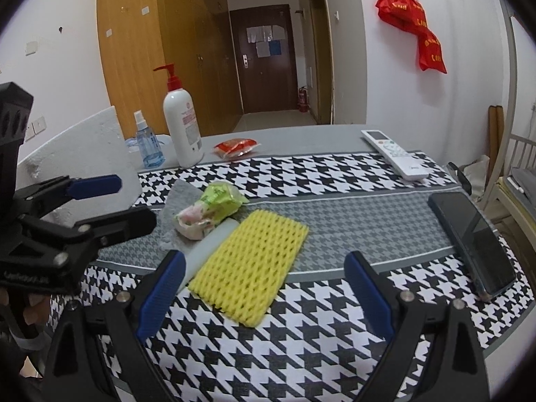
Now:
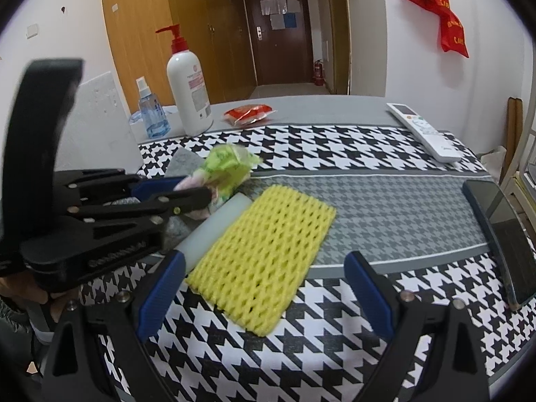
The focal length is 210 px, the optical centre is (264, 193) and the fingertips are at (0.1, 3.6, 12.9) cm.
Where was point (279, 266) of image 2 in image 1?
[263, 272]
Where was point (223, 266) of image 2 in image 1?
[218, 274]
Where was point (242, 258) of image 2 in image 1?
[233, 267]
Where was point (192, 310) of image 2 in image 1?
[194, 312]
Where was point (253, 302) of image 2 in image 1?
[244, 300]
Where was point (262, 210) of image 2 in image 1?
[248, 230]
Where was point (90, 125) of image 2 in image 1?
[96, 154]
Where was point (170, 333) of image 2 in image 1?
[176, 331]
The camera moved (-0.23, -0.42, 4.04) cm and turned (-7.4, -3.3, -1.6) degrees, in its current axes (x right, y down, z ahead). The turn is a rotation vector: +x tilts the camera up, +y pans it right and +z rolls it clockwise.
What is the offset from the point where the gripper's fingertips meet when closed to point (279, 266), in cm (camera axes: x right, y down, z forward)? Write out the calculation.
Match in image 1: (263, 272)
Lens distortion: too large to triangulate
Depth by eye ≈ 13.2 cm
Right of the camera = (x - centre x) × depth / focal length = (279 - 264) × 13.2 / 210 = 0.9 cm
Down from the camera = (y - centre y) × depth / focal length = (266 - 193) × 13.2 / 210 = 4.6 cm
From the fingertips = (right, down, depth) - fingertips = (0.9, 4.6, 13.2) - (0.1, 3.6, 12.9) = (0.8, 1.0, 0.3) cm
Would the fingertips close on that exact spot? maybe
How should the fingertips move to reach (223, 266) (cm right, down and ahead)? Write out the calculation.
Match in image 1: (218, 274)
Lens distortion: too large to triangulate
Depth by eye ≈ 13.6 cm
Right of the camera ≈ -2.8 cm
Down from the camera ≈ 5.0 cm
From the fingertips = (right, down, depth) - fingertips = (-2.8, 5.0, 13.6) - (0.1, 3.6, 12.9) = (-2.9, 1.4, 0.7) cm
Would the fingertips close on that exact spot? maybe
